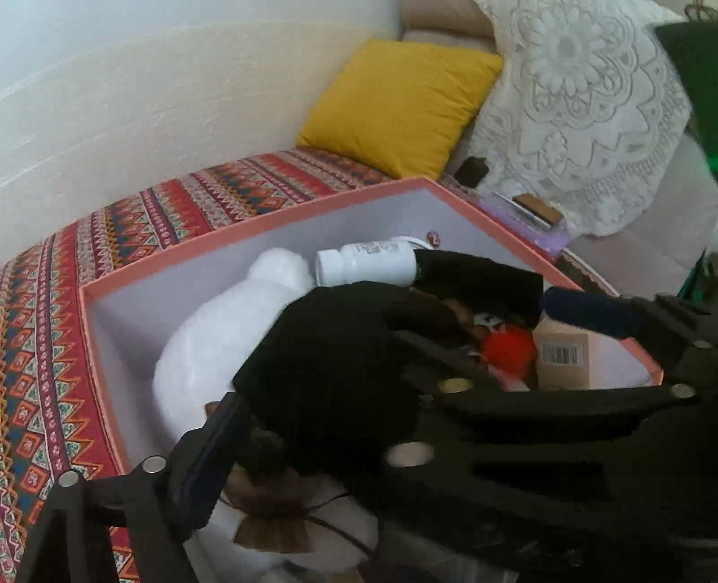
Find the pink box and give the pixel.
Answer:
(251,224)

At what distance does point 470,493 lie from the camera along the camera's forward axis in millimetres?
52

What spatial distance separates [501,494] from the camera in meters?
0.05

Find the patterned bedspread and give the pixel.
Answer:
(134, 215)

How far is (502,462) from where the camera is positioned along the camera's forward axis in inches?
2.22

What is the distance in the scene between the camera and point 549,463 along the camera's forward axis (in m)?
0.05

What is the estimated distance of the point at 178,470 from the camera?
5.7 centimetres

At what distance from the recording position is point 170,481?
0.05m

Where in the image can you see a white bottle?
[366,265]
